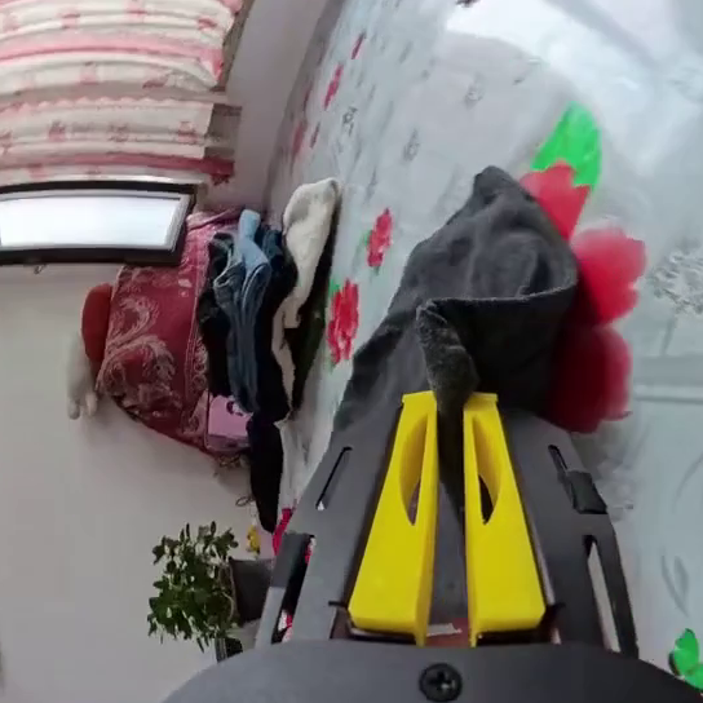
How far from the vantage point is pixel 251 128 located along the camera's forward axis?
61.46 inches

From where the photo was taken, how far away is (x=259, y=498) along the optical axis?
1129 mm

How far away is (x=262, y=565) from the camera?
103.2cm

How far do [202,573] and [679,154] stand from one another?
1356mm

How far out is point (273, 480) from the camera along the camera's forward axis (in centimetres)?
105.6

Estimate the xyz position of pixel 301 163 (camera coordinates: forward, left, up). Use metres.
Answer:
(1.138, 0.183, 0.618)

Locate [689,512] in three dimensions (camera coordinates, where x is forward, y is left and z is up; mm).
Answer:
(102, -147, -68)

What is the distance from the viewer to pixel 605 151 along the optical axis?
162mm

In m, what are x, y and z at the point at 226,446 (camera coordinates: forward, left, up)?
(1.335, 0.486, -0.345)

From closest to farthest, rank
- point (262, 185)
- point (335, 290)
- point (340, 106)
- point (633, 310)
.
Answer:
point (633, 310) → point (335, 290) → point (340, 106) → point (262, 185)

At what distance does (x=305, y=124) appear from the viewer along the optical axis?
1.187 metres

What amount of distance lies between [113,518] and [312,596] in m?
1.778

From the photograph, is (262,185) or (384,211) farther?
(262,185)

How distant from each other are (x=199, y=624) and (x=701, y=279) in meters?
1.259

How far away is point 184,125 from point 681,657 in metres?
2.035

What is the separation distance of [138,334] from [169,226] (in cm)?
64.1

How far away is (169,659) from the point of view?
41.57 inches

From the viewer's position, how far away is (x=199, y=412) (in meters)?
1.440

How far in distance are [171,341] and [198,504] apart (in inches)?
28.63

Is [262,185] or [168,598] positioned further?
[262,185]

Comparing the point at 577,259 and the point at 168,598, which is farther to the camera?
the point at 168,598

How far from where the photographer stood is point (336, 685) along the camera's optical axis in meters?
0.039

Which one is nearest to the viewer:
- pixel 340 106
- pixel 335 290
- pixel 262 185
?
pixel 335 290
